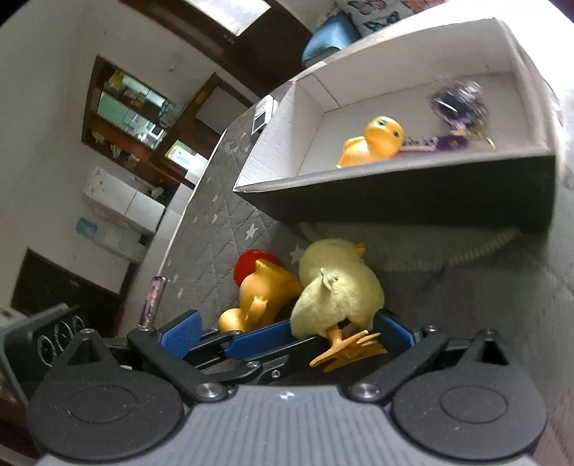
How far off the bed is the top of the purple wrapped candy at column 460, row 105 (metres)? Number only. 0.037
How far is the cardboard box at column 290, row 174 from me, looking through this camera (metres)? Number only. 0.322
